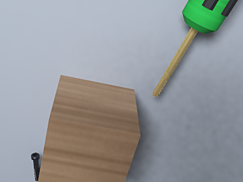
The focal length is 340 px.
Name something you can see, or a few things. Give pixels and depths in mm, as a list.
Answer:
- bolt (36, 163): 187 mm
- cube (89, 138): 137 mm

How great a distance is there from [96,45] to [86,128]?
42 mm

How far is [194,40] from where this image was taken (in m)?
0.157

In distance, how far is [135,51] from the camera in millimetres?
159

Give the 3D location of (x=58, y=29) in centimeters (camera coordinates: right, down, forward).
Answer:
(-2.9, -2.8, 15.2)

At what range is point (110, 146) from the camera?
14.0 centimetres

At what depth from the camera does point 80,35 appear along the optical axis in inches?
6.06

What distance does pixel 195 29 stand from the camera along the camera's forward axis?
0.458 ft

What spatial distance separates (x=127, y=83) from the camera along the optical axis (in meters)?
0.168

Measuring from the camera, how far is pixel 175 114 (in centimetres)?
17.8

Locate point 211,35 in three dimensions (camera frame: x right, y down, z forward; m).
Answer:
(0.041, -0.025, 0.156)

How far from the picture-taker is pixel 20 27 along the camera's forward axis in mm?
151
